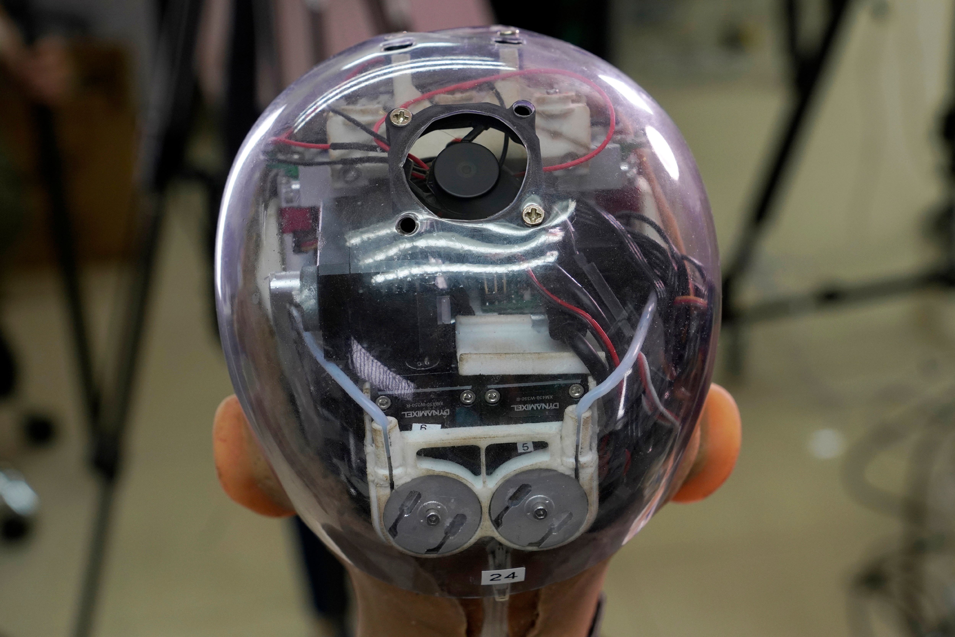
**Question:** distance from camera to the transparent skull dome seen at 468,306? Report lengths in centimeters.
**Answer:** approximately 29 centimeters

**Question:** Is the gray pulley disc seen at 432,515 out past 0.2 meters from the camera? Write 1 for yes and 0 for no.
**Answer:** 1

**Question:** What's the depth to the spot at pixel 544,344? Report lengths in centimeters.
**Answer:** approximately 30 centimeters

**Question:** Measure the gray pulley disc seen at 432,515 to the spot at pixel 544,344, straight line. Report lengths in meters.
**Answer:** approximately 0.05 meters

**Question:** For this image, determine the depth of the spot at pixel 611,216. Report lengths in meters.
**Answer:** approximately 0.30 meters

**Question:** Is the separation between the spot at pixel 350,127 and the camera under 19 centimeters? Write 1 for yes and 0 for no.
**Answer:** 0

